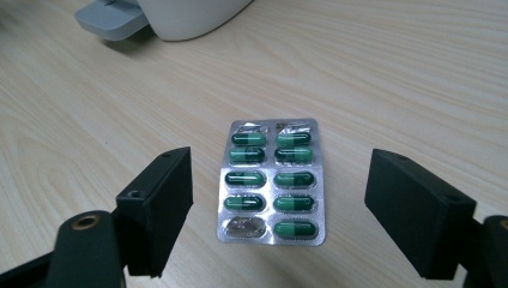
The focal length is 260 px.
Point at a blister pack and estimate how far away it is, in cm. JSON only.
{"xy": [272, 187], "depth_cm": 13.7}
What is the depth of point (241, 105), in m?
0.186
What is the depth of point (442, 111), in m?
0.160
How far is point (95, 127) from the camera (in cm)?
19.4
